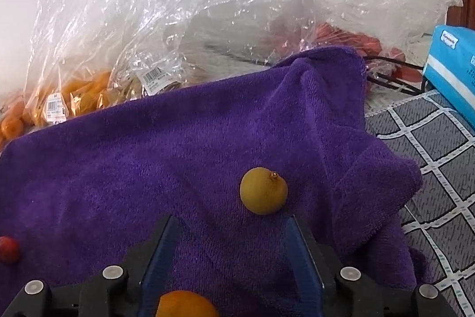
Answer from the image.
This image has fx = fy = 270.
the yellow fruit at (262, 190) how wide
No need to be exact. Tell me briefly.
I'd say 3 centimetres.
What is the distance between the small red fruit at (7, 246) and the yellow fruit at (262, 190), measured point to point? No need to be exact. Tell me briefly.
20 centimetres
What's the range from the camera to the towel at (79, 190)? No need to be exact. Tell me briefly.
Approximately 21 centimetres.
